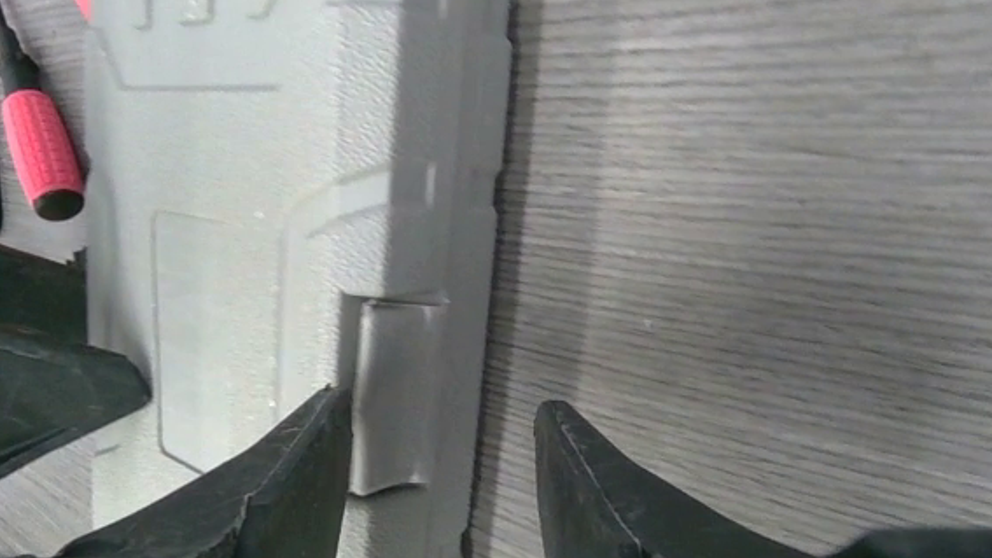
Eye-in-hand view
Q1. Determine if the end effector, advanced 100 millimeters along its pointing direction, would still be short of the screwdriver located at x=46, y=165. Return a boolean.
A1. True

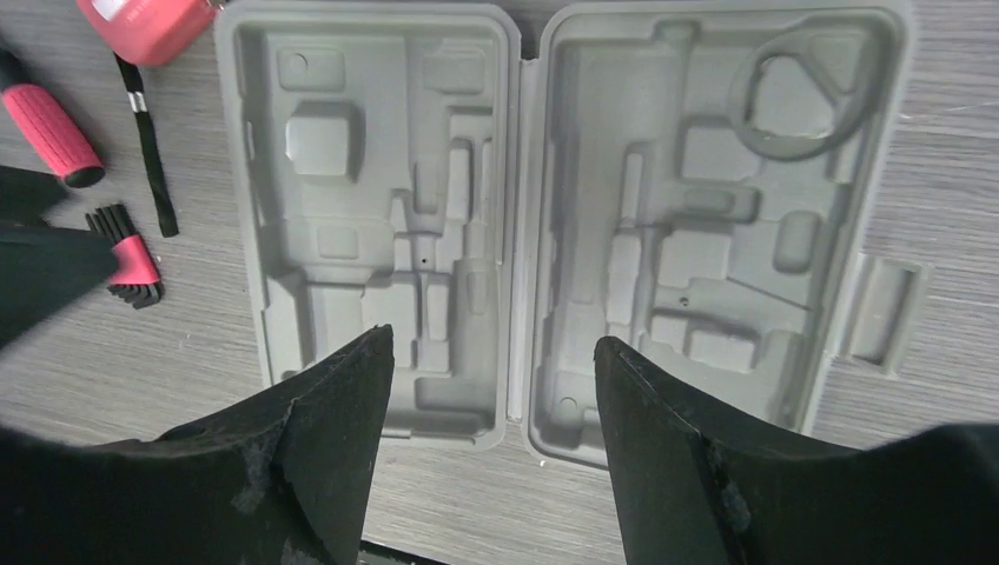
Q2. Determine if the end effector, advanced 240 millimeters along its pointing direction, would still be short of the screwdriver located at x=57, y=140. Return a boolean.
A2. False

